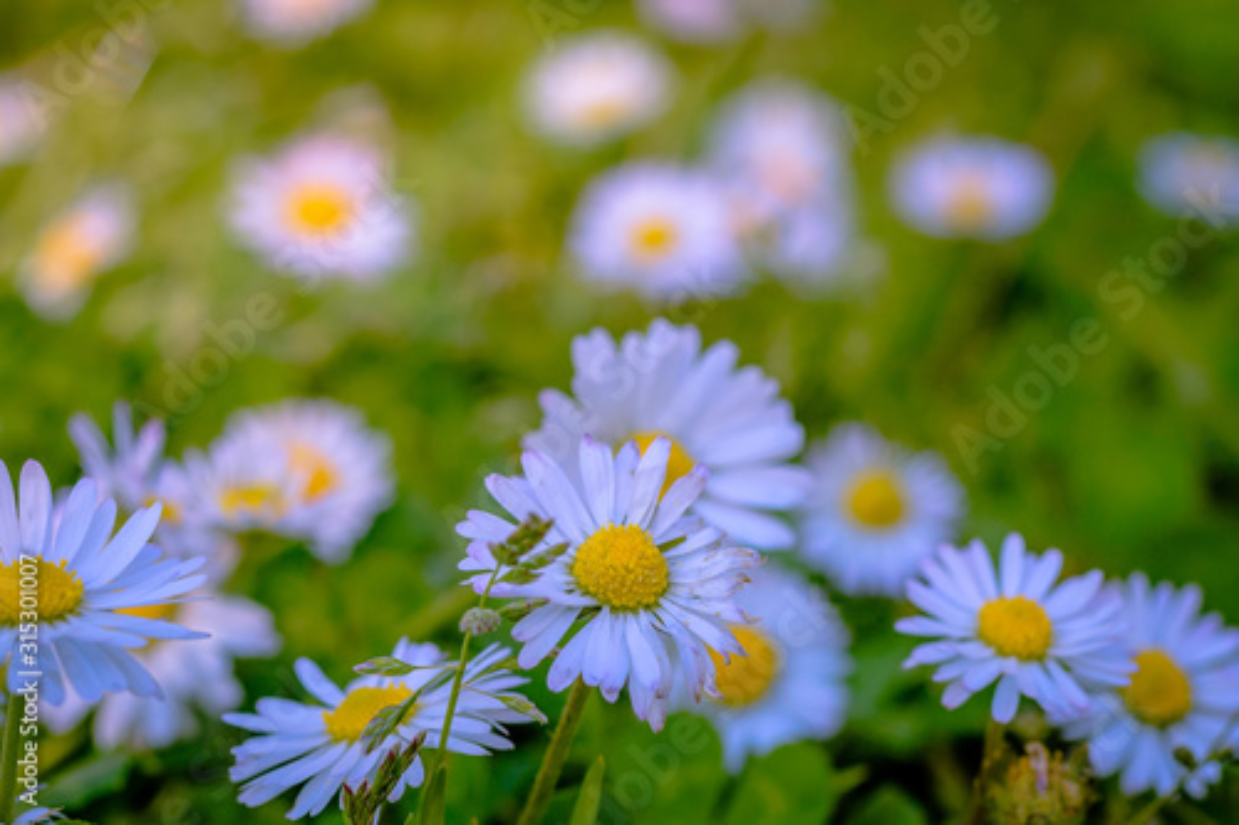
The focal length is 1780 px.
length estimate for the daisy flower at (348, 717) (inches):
1
